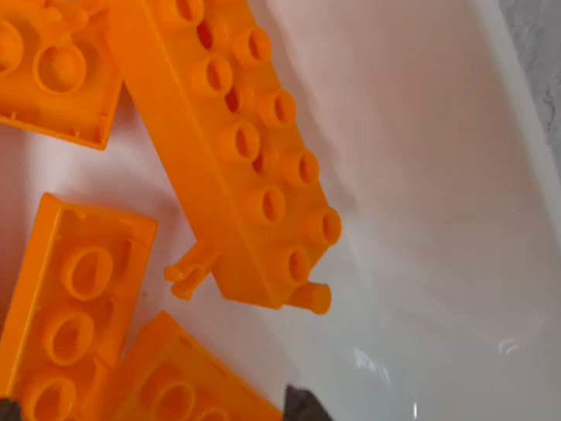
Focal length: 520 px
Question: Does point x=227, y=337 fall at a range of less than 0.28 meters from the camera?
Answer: yes

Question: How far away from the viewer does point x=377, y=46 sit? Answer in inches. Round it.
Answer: about 5 inches

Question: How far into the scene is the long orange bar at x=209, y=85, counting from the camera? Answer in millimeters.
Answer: about 119 millimeters

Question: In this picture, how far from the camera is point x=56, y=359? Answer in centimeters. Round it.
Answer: about 12 centimeters

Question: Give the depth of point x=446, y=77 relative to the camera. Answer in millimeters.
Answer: about 124 millimeters

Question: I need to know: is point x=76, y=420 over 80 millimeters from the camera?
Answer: yes

